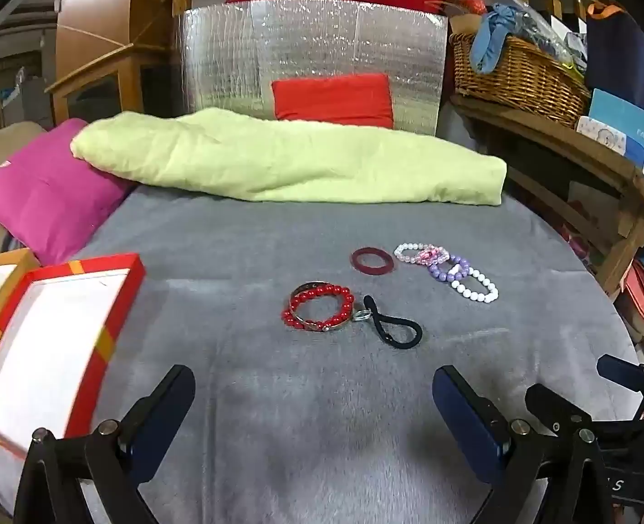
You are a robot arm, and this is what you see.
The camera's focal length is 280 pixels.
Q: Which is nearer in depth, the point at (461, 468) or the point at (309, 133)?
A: the point at (461, 468)
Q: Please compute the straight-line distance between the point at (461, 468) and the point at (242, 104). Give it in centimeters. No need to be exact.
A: 114 cm
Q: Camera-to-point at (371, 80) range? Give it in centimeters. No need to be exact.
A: 83 cm
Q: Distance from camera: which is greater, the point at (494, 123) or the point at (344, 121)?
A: the point at (344, 121)
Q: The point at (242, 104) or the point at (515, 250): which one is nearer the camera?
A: the point at (515, 250)
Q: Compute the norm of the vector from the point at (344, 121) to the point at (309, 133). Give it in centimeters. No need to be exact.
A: 42 cm
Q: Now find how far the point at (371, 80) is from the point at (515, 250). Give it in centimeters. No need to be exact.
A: 77 cm
